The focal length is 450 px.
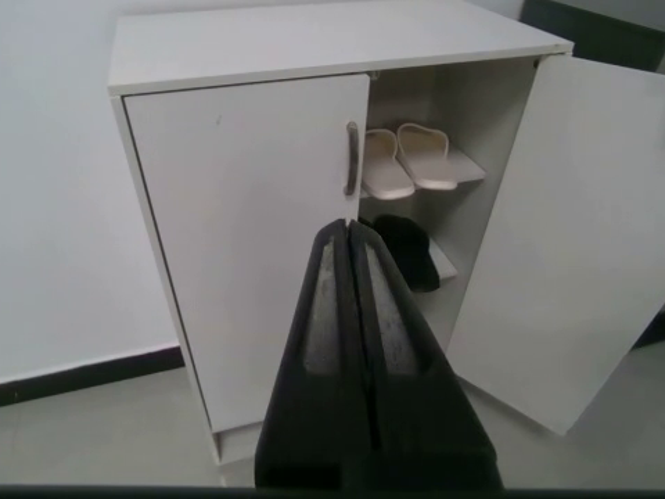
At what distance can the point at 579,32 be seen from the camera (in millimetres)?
688

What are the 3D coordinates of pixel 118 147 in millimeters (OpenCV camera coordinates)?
(-333, -158, 691)

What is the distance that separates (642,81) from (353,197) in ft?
1.087

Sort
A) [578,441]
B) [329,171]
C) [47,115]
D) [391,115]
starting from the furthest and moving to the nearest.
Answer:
[578,441]
[391,115]
[47,115]
[329,171]

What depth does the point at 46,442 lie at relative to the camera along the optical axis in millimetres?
900

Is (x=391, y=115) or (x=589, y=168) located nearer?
(x=589, y=168)

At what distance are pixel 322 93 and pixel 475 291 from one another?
46.1 centimetres

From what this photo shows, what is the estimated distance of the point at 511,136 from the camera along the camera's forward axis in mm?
639

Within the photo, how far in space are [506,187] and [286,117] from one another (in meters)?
0.351

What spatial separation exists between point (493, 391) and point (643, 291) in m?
0.355

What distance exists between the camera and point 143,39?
496mm

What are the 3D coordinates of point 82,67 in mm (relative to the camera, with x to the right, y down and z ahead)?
(-347, -253, 615)

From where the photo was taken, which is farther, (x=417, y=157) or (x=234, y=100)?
(x=417, y=157)

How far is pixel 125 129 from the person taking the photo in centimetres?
40.6

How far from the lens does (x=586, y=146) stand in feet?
1.862

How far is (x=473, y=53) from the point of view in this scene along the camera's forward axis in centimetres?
49.1

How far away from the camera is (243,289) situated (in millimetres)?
585

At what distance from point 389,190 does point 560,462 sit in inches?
29.99

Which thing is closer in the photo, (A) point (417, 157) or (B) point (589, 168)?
(B) point (589, 168)

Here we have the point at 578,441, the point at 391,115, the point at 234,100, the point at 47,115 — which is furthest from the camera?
the point at 578,441

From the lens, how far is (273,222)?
536 mm

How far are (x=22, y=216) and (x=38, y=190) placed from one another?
0.058 m

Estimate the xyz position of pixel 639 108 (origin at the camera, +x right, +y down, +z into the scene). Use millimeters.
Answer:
(337, -155, 517)
